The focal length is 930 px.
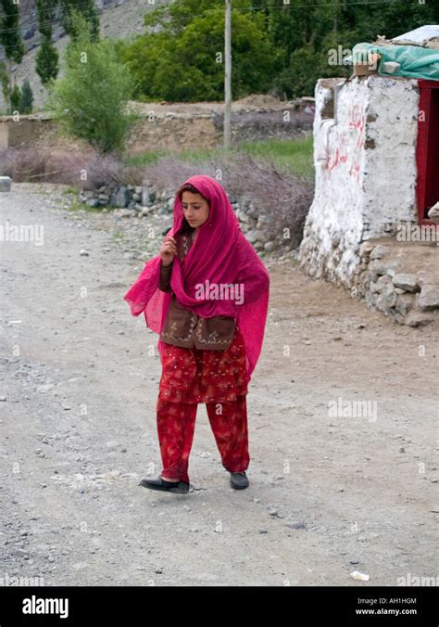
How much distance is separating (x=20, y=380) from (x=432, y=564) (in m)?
3.74

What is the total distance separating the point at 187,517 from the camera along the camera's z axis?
13.1 feet

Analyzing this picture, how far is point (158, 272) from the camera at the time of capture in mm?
4223

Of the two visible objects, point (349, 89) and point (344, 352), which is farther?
point (349, 89)

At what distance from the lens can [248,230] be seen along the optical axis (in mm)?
13055

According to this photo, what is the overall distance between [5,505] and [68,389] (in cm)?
216

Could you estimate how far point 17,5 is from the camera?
6356 centimetres

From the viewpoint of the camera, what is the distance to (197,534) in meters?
3.81

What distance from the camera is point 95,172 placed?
19781 millimetres

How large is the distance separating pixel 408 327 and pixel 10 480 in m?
4.19

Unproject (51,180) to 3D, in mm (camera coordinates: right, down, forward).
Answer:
(-4276, -3381, 23719)

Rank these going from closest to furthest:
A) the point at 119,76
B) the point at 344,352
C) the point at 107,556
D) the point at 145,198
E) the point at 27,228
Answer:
the point at 107,556, the point at 344,352, the point at 27,228, the point at 145,198, the point at 119,76

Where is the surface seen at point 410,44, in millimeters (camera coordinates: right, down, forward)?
(1767, -2486, 8617)

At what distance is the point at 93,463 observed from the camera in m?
4.79

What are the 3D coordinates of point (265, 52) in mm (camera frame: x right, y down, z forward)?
(1887, -10730, 38375)

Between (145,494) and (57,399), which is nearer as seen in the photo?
(145,494)

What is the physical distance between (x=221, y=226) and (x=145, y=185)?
14.6 meters

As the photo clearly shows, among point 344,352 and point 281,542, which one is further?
point 344,352

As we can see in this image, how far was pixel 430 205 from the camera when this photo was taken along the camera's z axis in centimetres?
852

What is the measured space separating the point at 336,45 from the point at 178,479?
100ft

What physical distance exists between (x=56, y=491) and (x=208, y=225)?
143cm

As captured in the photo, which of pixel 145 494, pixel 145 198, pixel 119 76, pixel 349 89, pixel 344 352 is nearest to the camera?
pixel 145 494

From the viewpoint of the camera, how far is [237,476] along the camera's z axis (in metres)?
4.36
